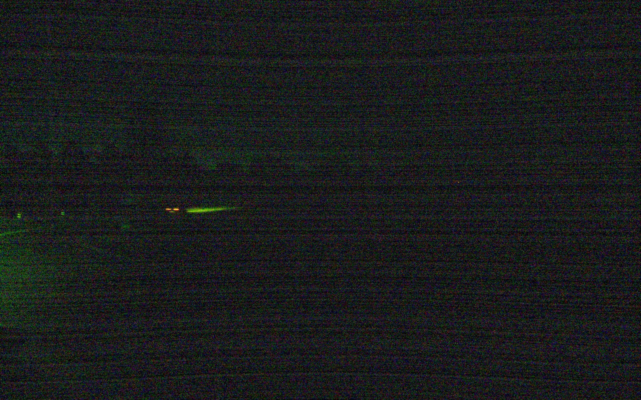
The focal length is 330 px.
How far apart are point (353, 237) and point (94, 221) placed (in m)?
32.4

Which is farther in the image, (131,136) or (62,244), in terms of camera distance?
(131,136)

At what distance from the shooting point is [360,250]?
450 inches

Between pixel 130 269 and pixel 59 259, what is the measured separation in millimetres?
3677

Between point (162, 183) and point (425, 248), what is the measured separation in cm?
6417

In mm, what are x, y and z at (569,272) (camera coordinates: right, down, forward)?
(5658, 1465, 7463)

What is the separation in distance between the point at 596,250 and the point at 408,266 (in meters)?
7.37

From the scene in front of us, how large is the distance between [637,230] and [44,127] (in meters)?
41.2

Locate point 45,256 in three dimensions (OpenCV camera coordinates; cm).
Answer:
(-899, 160, 1069)

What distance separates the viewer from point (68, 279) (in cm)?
711

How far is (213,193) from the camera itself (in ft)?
253

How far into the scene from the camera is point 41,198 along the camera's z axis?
40598 millimetres

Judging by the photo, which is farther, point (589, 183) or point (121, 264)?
point (589, 183)

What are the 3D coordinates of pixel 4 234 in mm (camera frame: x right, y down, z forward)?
(-19524, 1664, 20252)

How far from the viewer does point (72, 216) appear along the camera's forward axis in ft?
125

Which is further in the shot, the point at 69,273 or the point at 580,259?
the point at 580,259

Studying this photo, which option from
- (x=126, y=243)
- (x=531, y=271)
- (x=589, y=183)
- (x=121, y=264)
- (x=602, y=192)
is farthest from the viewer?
(x=589, y=183)

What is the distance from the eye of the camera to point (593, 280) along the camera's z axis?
21.0 ft

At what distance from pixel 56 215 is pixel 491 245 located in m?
38.8

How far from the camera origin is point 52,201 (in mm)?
40051

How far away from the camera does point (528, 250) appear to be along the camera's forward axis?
10999 mm

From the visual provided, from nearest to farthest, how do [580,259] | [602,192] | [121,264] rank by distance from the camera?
[121,264] → [580,259] → [602,192]

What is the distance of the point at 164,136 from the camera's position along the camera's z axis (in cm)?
6732
